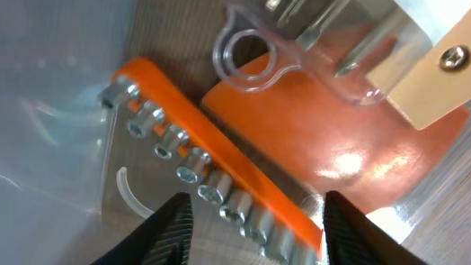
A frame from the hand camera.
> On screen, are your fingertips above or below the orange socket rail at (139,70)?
below
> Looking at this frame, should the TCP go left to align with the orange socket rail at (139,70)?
yes
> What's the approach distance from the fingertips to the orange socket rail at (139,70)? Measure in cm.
3.6 cm
